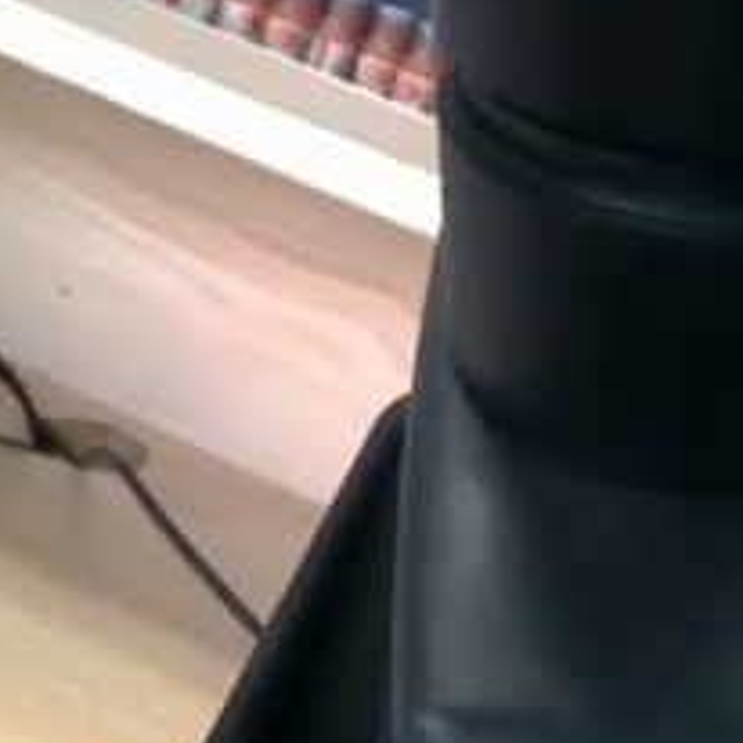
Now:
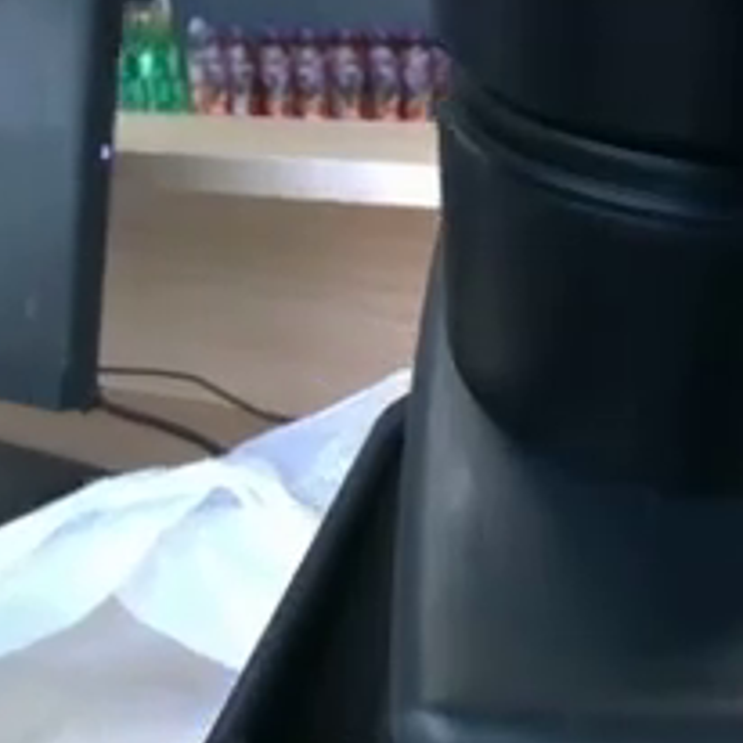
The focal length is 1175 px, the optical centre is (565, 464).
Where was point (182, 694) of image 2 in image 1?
out of view
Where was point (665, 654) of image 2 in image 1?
on the gripper
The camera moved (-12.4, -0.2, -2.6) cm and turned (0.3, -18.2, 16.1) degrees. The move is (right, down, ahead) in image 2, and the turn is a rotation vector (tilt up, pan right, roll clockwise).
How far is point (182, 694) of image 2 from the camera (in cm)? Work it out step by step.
Match in image 1: out of view, so can't triangulate
Estimated depth: about 42.6 cm
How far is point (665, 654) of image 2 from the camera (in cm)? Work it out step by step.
Match in image 1: it moves with the camera, so can't triangulate
Estimated depth: about 6.3 cm
